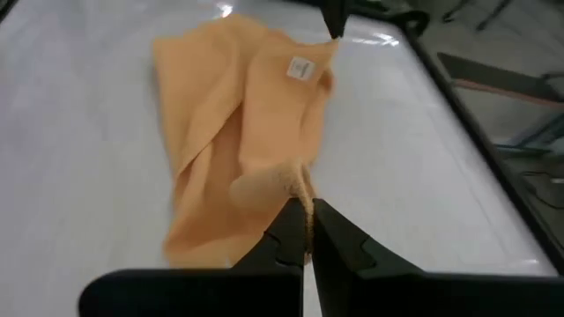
[request] Using depth, how far is point (470, 75) from point (21, 69)?
1. 322 centimetres
2. 484 centimetres
3. 214 centimetres
[reply] 1.
[request] How do point (94, 49) and point (538, 284) compare, which is closer to the camera?
1. point (94, 49)
2. point (538, 284)
[reply] 2.
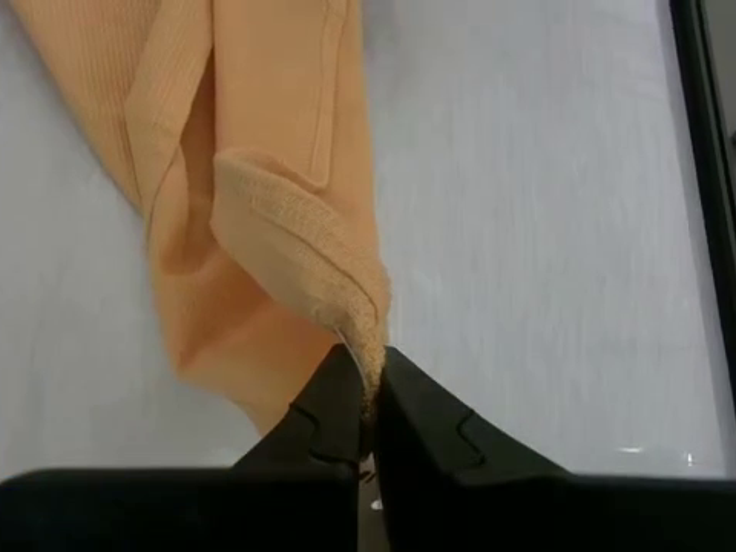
[request] Using depth, how far is point (581, 121) from point (124, 141)?
1. 36 centimetres
2. 172 centimetres
3. 376 centimetres
4. 79 centimetres
[reply] 1.
[request] How do point (124, 141) and point (537, 279) compare, which is closer to the camera?
1. point (124, 141)
2. point (537, 279)
[reply] 1.
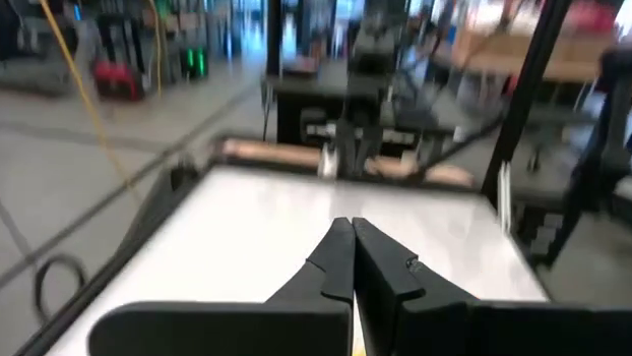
[request] Using depth, how far is point (276, 11) from point (213, 249)?
1. 97 centimetres
2. 151 centimetres
3. 233 centimetres
[reply] 1.
[request] How do point (104, 37) and point (213, 249) compare, which is closer to the camera?
1. point (213, 249)
2. point (104, 37)
[reply] 1.
